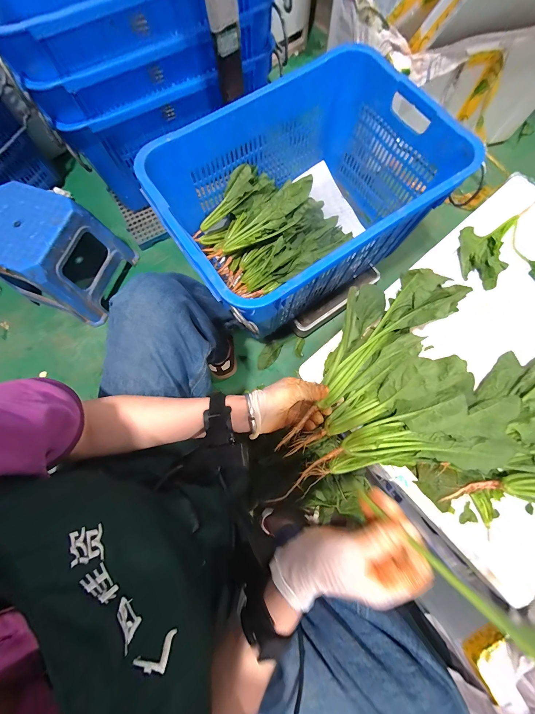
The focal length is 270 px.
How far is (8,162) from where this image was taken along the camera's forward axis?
0.766 metres

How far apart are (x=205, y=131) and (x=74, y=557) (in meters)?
0.712

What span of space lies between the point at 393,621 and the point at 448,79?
3.898 ft

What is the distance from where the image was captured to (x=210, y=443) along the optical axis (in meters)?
0.355

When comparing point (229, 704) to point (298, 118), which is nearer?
point (229, 704)

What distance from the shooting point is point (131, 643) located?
17.8 cm

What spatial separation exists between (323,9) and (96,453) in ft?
6.025

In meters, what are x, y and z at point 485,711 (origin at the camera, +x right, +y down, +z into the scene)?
(0.352, 0.571, 0.429)

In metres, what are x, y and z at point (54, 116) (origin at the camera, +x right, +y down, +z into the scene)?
(-0.489, -0.550, 0.608)

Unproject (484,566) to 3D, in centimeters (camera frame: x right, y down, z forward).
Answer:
(30.5, 29.5, 37.4)

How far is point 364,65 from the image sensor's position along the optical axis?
581 mm

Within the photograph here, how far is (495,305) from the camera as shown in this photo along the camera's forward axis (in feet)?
1.651

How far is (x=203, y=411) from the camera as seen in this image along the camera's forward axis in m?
0.353

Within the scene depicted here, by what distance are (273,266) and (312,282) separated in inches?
5.87

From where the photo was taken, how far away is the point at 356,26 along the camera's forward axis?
756 millimetres

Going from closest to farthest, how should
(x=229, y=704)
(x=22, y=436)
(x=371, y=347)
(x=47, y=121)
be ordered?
(x=22, y=436) → (x=229, y=704) → (x=371, y=347) → (x=47, y=121)

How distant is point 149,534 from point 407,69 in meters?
1.095

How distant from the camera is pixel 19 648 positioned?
0.425 feet

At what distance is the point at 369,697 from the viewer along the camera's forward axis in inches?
11.64

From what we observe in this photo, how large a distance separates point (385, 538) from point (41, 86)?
96.2cm

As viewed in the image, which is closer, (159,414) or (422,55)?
(159,414)

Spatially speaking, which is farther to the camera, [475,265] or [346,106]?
[346,106]

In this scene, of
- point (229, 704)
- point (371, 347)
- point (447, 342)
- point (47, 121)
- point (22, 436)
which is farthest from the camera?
point (47, 121)
